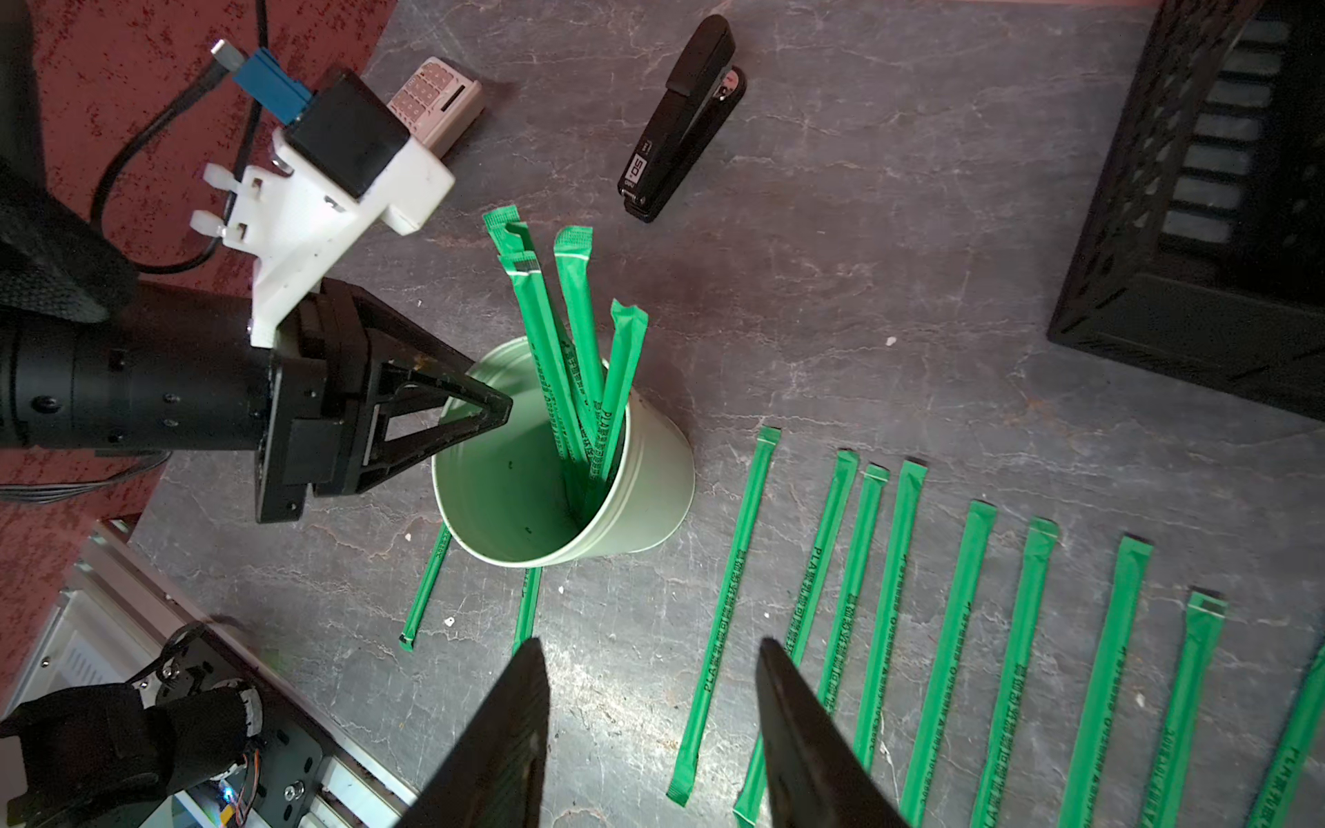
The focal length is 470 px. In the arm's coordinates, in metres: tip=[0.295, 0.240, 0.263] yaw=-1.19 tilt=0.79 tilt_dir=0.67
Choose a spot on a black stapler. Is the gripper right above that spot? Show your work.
Black stapler: pixel (706, 84)
Where the gripper would land: (756, 588)
Offset right in the image ~ -0.016 m
Offset up in the image ~ 0.362 m
Image right, in the arm's axes = (cos(yaw), sin(yaw)) = (cos(-1.19), sin(-1.19)) = (0.372, -0.928)
Image up, in the arm's axes = (-sin(yaw), cos(yaw)) = (0.928, 0.372)
Move = offset right * image right + offset up * image up = -0.016 * (0.372, -0.928) + 0.362 * (0.928, 0.372) = (0.330, 0.150) m
Target = tip + move = (0.295, 0.240) + (0.330, 0.150) = (0.625, 0.390) m
Length of the move = sqrt(0.330**2 + 0.150**2) = 0.362 m
Lined up (within 0.02 m)? 0.362 >= 0.02, so no
